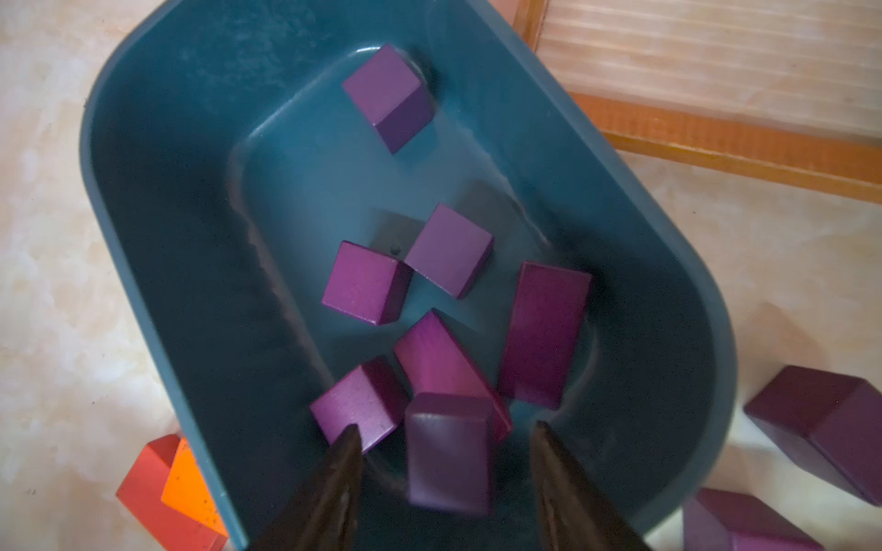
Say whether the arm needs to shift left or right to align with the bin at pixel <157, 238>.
left
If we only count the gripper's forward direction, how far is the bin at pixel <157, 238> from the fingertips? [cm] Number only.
5.7
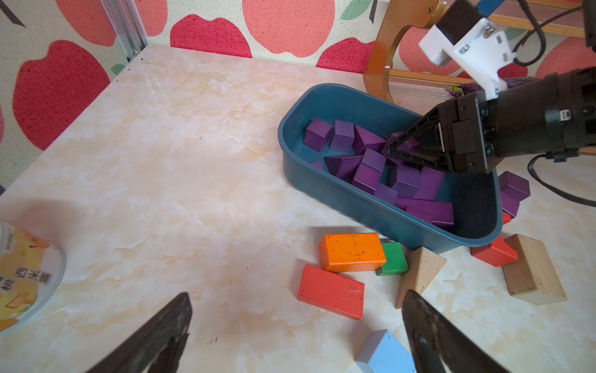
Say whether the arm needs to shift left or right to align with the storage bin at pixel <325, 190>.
right
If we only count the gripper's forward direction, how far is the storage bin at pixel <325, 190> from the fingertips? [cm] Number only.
14.3
